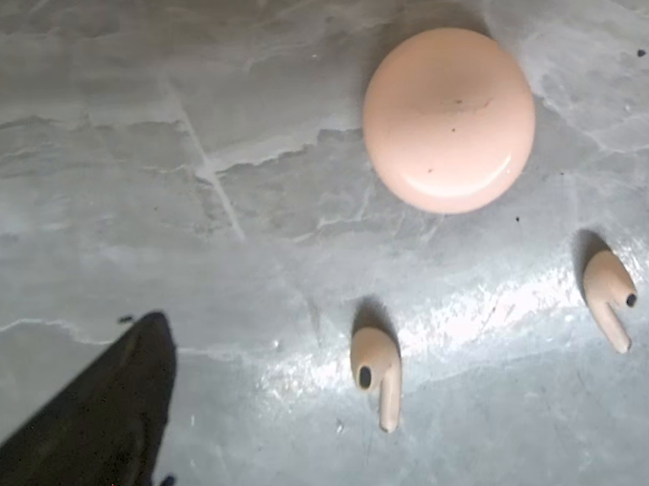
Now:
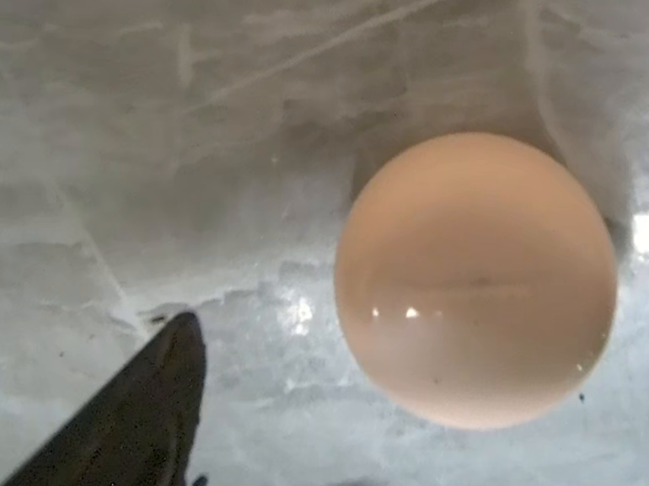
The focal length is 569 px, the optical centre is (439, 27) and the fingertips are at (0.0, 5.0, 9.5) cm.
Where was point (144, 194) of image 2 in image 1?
[227, 83]
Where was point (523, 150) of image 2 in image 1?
[479, 37]
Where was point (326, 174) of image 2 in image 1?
[351, 66]
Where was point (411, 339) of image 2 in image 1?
[414, 148]
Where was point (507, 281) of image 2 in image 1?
[472, 106]
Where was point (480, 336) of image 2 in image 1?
[457, 139]
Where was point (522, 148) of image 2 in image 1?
[479, 36]
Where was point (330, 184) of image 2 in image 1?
[354, 72]
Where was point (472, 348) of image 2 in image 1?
[452, 147]
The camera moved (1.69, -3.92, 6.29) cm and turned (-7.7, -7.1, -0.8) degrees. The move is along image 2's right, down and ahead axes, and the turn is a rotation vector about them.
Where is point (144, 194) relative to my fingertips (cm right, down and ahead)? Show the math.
Same point in image 1: (227, 83)
Lens distortion: small
With the camera's turn undone = (227, 83) rotated by (7.7, 7.1, 0.8) degrees = (305, 3)
Parallax in y = 3 - 194 = -191 px
Pixels from centre = 3 - 27 = -24 px
Depth = (focal length * move down - pixels from centre * move ahead) / parallax = (569 * (-3.92) - (-24) * 6.29) / (-191) = (-2230.48 - (-150.96)) / (-191) = -2079.52 / (-191) = 10.9 cm
Right of the camera ~ -5.7 cm
Down from the camera ~ 3.0 cm
From the fingertips = (right, down, depth) - fingertips = (-5.7, 3.0, 10.9) - (0.0, 5.0, 9.5) = (-5.7, -2.0, 1.4) cm
Between the fingers? no
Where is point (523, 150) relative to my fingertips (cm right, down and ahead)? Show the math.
Same point in image 1: (479, 37)
Lens distortion: small
With the camera's turn undone = (479, 37) rotated by (7.7, 7.1, 0.8) degrees = (552, -39)
Parallax in y = -39 - 150 = -189 px
Pixels from centre = -39 - 27 = -66 px
Depth = (focal length * move down - pixels from centre * move ahead) / parallax = (569 * (-3.92) - (-66) * 6.29) / (-189) = (-2230.48 - (-415.14)) / (-189) = -1815.34 / (-189) = 9.6 cm
Right of the camera ~ 1.4 cm
Down from the camera ~ 1.9 cm
From the fingertips = (right, down, depth) - fingertips = (1.4, 1.9, 9.6) - (0.0, 5.0, 9.5) = (1.4, -3.1, 0.1) cm
Between the fingers? no
